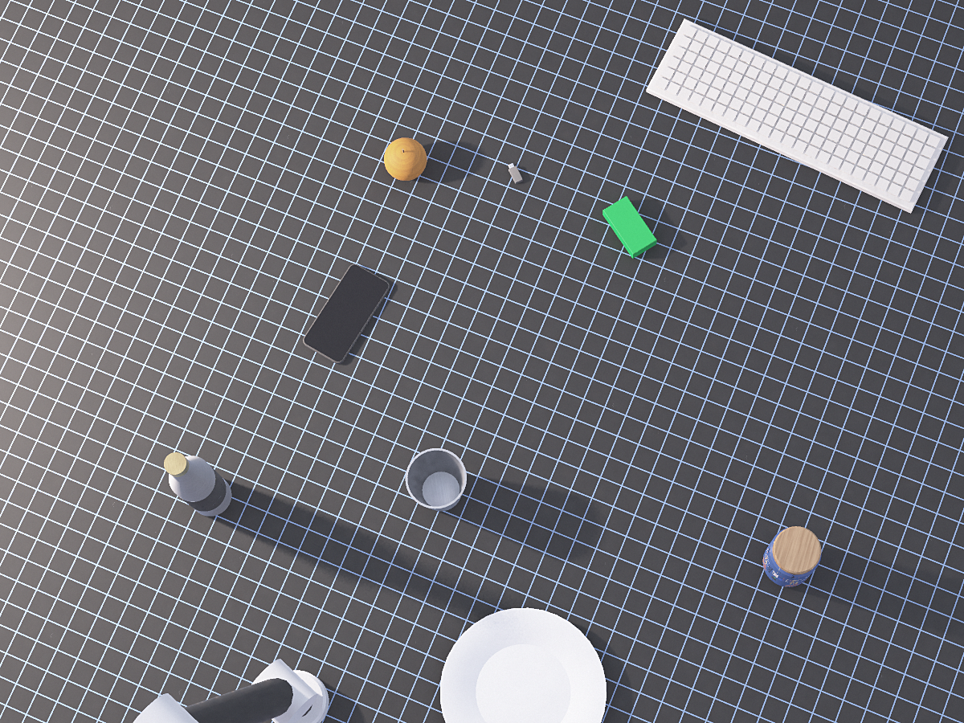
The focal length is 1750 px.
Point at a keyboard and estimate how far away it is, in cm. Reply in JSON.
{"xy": [798, 115], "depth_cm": 261.1}
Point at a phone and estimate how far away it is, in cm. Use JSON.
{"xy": [346, 313], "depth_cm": 257.9}
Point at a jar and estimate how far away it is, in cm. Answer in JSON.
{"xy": [792, 556], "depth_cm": 233.7}
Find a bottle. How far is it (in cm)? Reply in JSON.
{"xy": [198, 484], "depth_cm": 236.7}
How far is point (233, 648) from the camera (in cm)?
246.8
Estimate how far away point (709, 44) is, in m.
2.648
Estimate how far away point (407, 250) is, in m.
2.608
